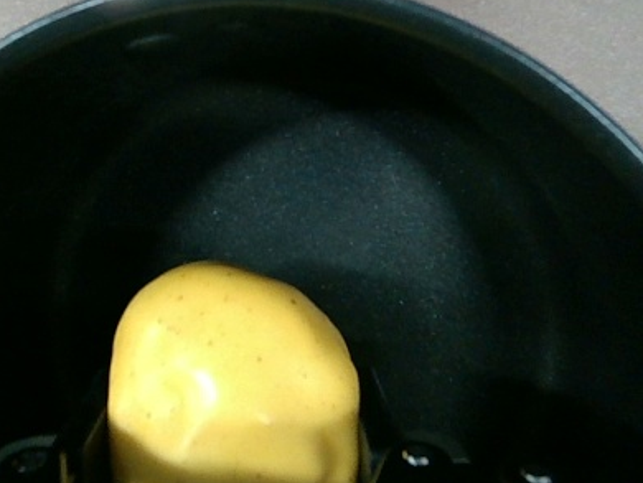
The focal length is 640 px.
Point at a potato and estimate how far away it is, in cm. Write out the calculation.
Position in the image: (233, 419)
Edges: (107, 410), (358, 410)
Size in the image = 358 − 107 = 251 px
Actual size ≈ 5.1 cm
Distance = focal length × actual size ÷ size in the image = 640 × 5.1 ÷ 251 = 13.0 cm
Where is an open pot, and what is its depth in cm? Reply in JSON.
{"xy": [539, 262], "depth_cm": 16.8}
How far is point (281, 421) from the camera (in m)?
0.12
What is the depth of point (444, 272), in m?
0.18
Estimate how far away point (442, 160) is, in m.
0.17
